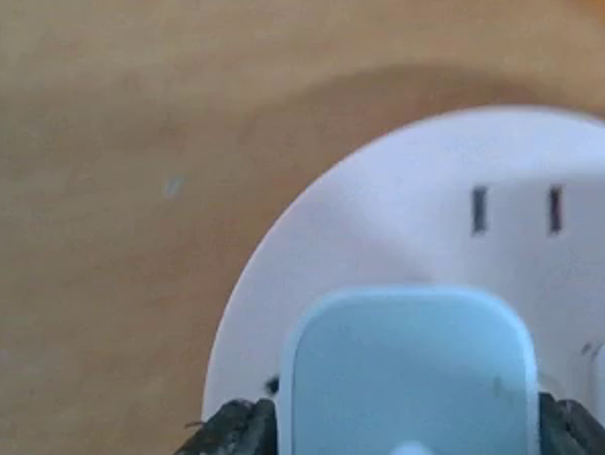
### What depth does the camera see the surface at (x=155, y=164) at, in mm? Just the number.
158

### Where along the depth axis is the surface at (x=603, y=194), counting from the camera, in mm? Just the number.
127

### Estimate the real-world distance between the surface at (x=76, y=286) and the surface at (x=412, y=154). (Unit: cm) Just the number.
7.0

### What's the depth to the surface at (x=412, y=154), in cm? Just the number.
12.9

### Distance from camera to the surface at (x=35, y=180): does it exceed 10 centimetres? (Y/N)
Y

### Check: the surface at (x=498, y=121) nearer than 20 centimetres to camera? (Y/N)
Y

